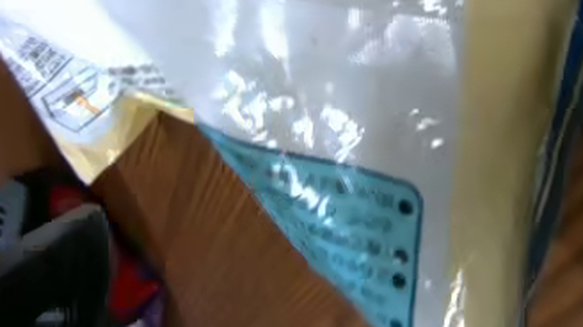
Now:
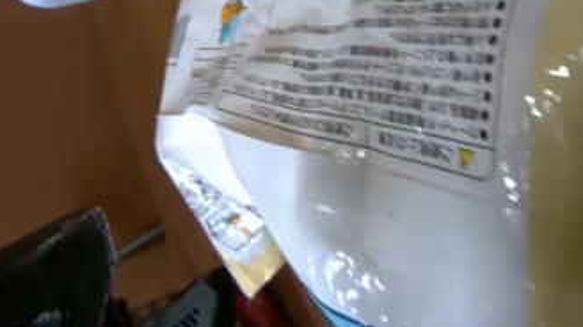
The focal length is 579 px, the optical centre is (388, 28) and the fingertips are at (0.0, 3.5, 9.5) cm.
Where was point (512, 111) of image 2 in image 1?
out of view
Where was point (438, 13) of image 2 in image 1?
out of view
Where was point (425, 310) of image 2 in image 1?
[350, 128]
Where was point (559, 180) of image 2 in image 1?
out of view
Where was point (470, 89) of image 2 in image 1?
out of view
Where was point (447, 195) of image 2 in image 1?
[380, 15]
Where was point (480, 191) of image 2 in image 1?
[419, 6]
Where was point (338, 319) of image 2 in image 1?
[252, 151]
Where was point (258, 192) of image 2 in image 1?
[150, 34]
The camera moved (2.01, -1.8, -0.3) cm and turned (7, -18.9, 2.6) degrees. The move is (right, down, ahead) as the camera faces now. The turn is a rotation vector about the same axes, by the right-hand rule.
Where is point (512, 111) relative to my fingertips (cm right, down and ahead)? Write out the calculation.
Match in image 1: out of view, so can't triangulate
Estimated depth ~ 8.5 cm
Right of the camera = (x - centre x) * depth / focal length = (512 - 388) * 8.5 / 579 = 1.8 cm
Down from the camera = (y - centre y) * depth / focal length = (111 - 28) * 8.5 / 579 = 1.2 cm
Offset = (right, down, depth) - fingertips = (1.8, 1.2, 8.5) - (0.0, 3.5, 9.5) = (1.8, -2.3, -1.0) cm
Is that point where the fingertips would close? no
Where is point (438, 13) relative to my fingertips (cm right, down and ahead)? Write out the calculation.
Match in image 1: out of view, so can't triangulate
Estimated depth ~ 9.9 cm
Right of the camera = (x - centre x) * depth / focal length = (438 - 388) * 9.9 / 579 = 0.9 cm
Down from the camera = (y - centre y) * depth / focal length = (13 - 28) * 9.9 / 579 = -0.3 cm
Offset = (right, down, depth) - fingertips = (0.9, -0.3, 9.9) - (0.0, 3.5, 9.5) = (0.9, -3.8, 0.4) cm
Is that point where the fingertips would close? no
